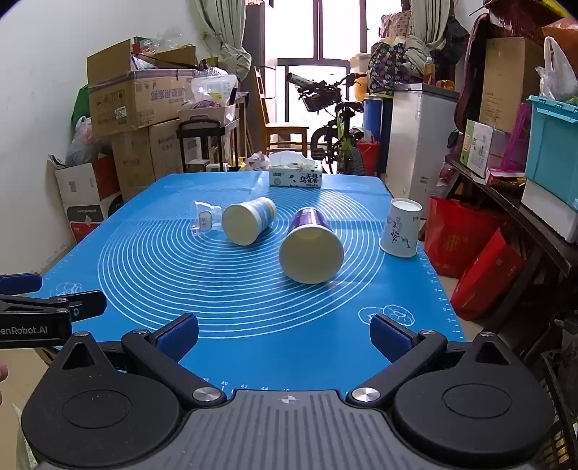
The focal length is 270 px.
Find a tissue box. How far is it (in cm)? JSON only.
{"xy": [280, 175], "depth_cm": 65.3}
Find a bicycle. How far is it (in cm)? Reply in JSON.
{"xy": [318, 95], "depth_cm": 143.4}
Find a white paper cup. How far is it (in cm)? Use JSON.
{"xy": [398, 240], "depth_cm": 39.8}
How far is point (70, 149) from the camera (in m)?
0.949
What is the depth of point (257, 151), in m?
2.077
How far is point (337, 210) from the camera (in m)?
0.552
